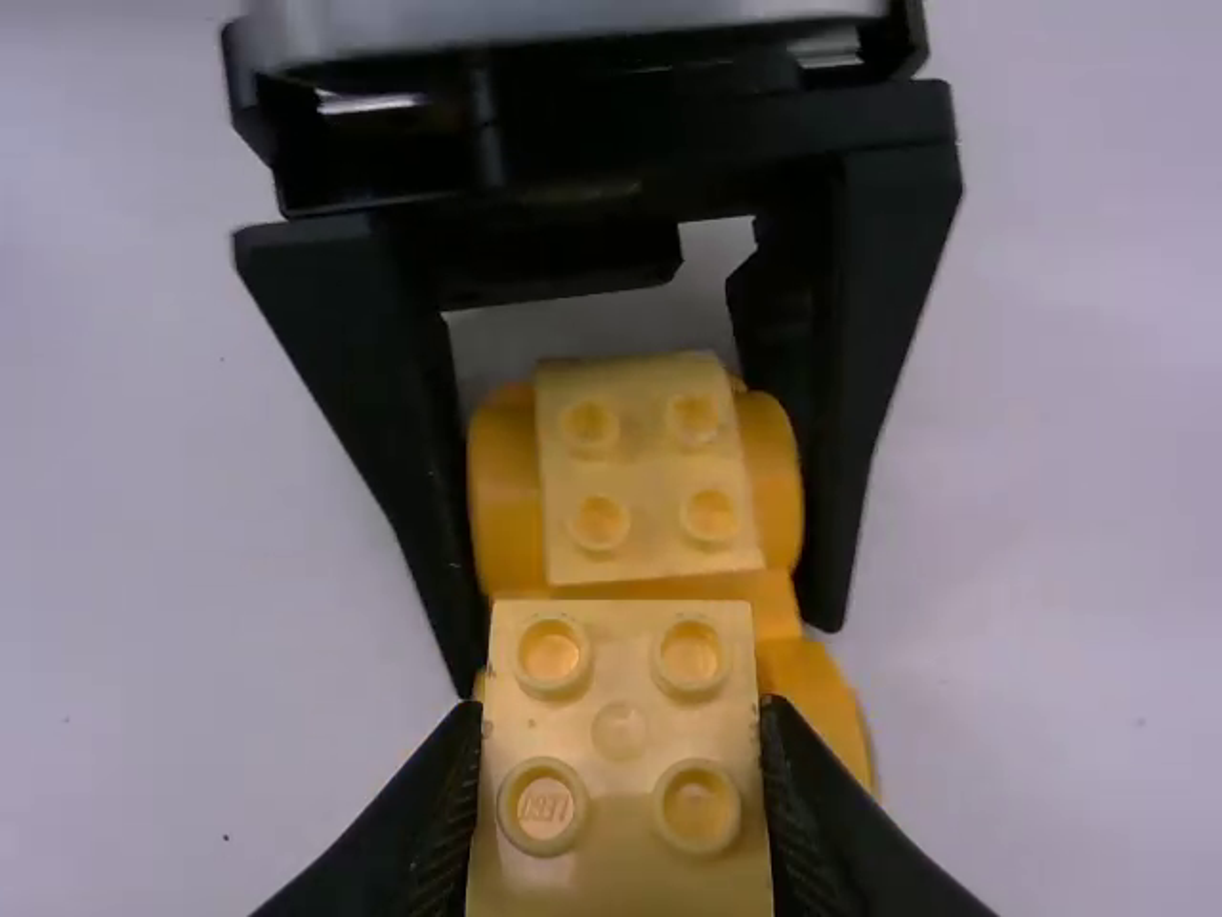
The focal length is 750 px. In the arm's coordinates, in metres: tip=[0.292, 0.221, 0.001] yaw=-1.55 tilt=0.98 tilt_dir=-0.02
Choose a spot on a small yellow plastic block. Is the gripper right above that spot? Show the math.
Small yellow plastic block: pixel (621, 793)
Where the gripper would land: (618, 742)
Gap right in the picture ≈ 0.000 m
Gap up in the picture ≈ -0.007 m
Picture right, in the arm's axes = (cos(yaw), sin(yaw)) = (cos(-1.55), sin(-1.55)) = (0.021, -1.000)
Picture up, in the arm's axes = (-sin(yaw), cos(yaw)) = (1.000, 0.021)
Move = gap right × picture right + gap up × picture up = 0.000 × (0.021, -1.000) + (-0.007) × (1.000, 0.021) = (-0.007, 0.000) m
Goal = tip + move = (0.292, 0.221) + (-0.007, 0.000) = (0.285, 0.221) m
Length of the move = √((-0.007)² + 0.000²) = 0.007 m
Lined up (within 0.02 m)? 0.007 < 0.02, so yes
